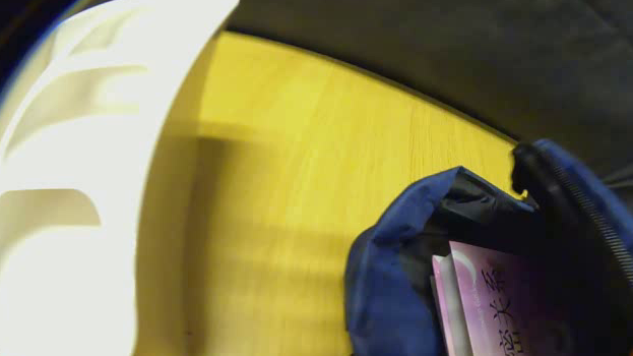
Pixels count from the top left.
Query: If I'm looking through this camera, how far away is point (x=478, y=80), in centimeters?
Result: That's 39 cm.
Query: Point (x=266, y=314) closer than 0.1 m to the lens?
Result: No.
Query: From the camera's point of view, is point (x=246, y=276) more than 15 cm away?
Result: Yes.
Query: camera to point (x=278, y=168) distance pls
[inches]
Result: Looks like 13 in.
